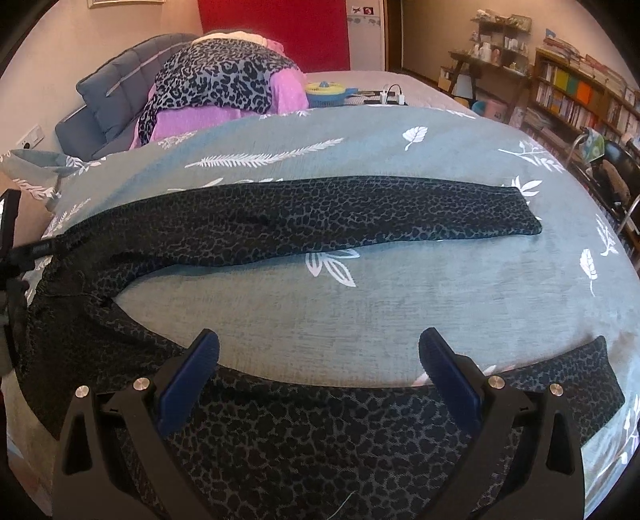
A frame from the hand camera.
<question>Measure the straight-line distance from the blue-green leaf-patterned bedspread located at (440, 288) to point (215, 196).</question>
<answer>approx 320 millimeters</answer>
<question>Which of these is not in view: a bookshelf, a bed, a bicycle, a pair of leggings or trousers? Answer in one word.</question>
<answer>bicycle</answer>
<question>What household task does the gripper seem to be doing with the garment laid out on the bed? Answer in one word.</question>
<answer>folding</answer>
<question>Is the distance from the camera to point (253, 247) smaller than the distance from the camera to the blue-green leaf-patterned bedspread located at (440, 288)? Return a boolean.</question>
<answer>False</answer>
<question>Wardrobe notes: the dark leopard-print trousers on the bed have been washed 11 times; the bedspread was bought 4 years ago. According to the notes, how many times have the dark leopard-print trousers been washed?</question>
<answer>11 times</answer>
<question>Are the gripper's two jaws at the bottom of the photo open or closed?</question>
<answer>wide open</answer>
